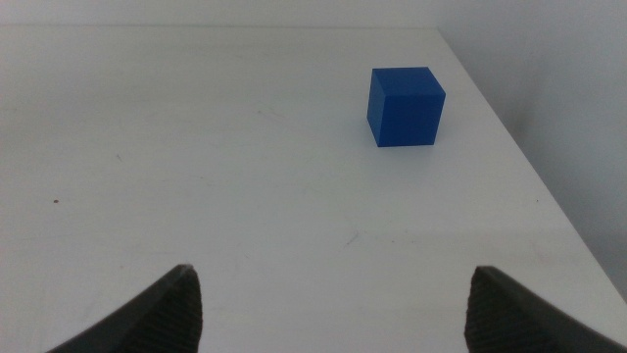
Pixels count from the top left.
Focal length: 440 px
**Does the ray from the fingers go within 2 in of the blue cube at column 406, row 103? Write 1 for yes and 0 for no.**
0

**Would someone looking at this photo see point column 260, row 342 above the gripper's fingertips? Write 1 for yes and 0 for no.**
0.

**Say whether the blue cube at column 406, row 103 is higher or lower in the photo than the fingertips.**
Higher.

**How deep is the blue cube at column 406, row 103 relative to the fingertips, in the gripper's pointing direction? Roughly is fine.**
26 cm.

